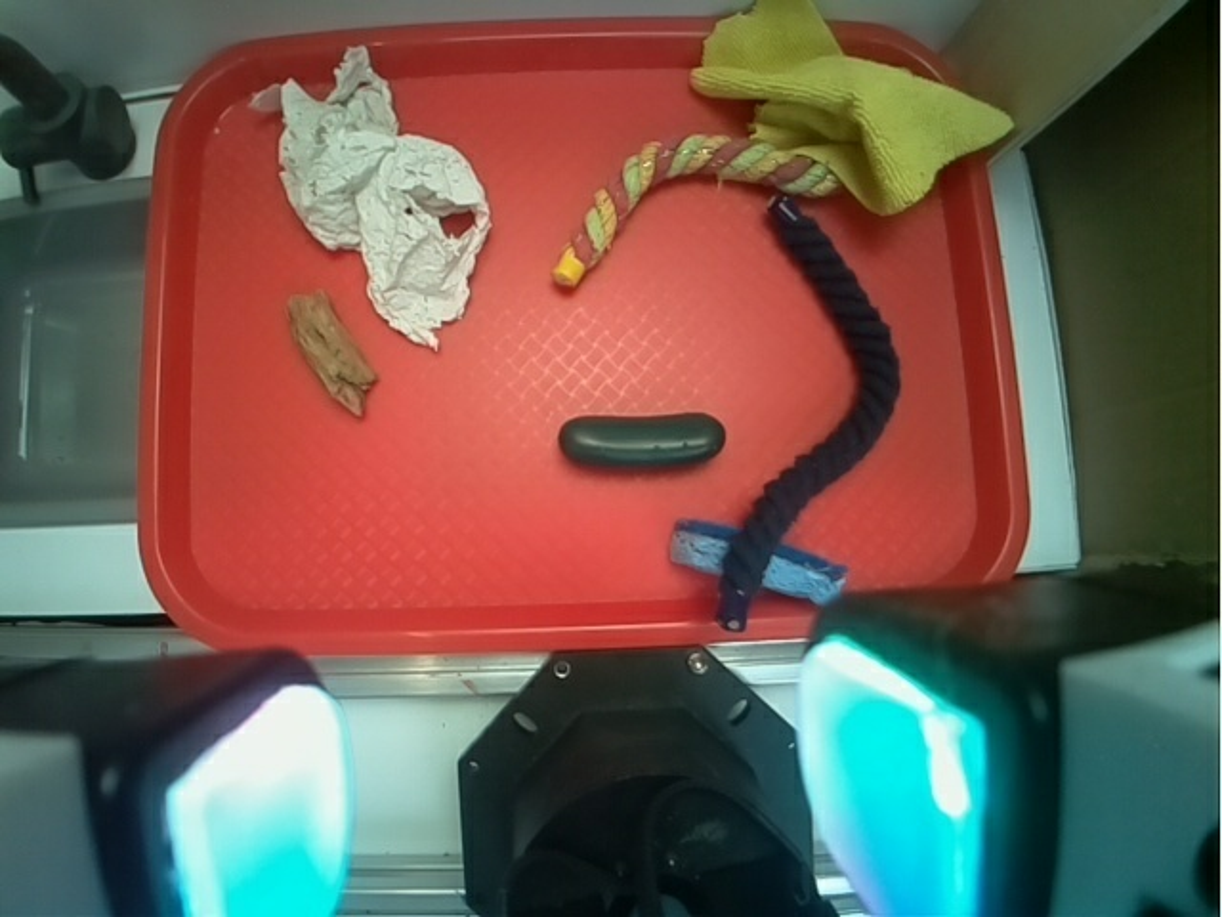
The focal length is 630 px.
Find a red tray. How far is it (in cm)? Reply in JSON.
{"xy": [230, 574], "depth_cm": 29.0}
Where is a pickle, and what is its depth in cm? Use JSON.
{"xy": [644, 442], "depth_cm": 28.2}
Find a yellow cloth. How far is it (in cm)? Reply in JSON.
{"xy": [860, 106], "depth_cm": 27.1}
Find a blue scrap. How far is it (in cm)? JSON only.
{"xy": [705, 551], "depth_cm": 27.8}
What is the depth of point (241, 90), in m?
0.303
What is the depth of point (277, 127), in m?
0.307
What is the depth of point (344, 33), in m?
0.294
